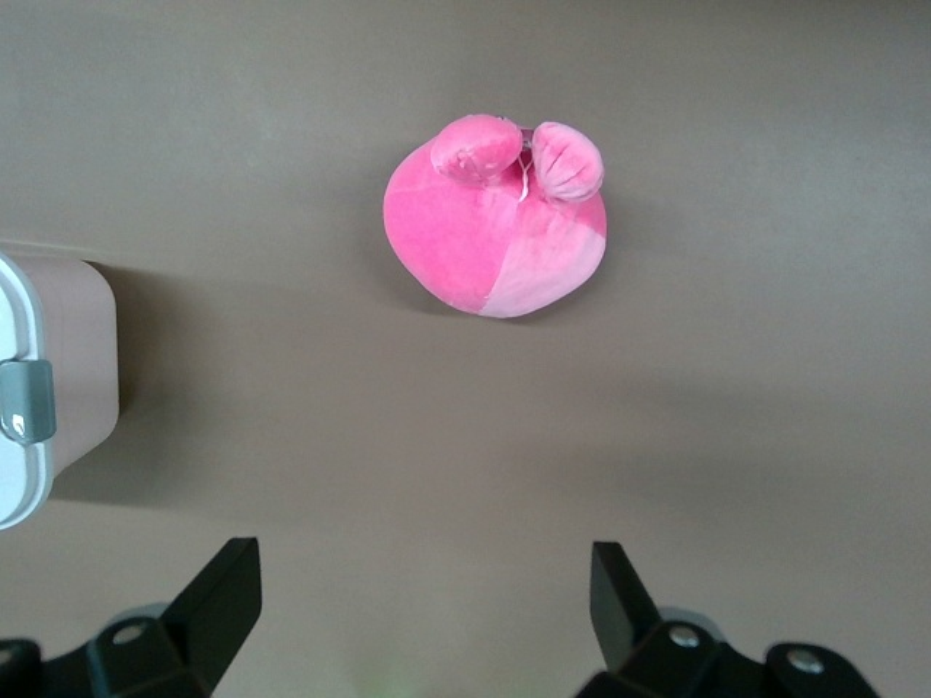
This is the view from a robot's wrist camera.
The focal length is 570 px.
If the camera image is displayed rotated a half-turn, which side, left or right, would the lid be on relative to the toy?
right
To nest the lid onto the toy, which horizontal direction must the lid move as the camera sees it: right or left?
right
